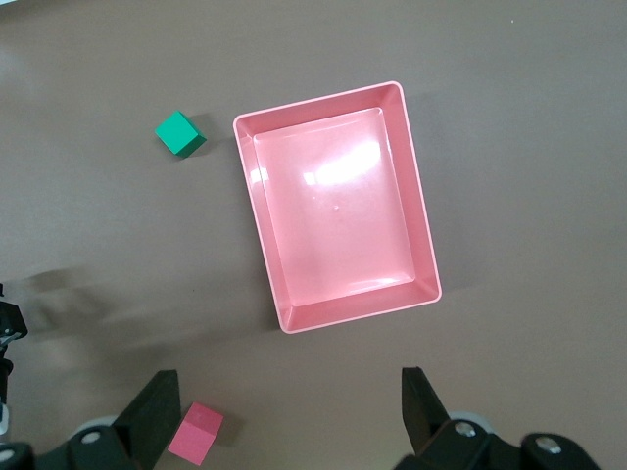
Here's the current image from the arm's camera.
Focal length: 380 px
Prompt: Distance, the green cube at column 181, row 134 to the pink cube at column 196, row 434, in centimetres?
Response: 47.5 centimetres.

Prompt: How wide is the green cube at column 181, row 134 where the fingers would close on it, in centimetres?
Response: 6.4 centimetres.

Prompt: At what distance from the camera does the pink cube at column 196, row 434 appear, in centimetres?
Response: 60.5 centimetres.

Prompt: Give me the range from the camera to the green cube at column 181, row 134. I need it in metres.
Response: 0.576 metres.

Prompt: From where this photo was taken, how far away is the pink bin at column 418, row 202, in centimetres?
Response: 54.5 centimetres.

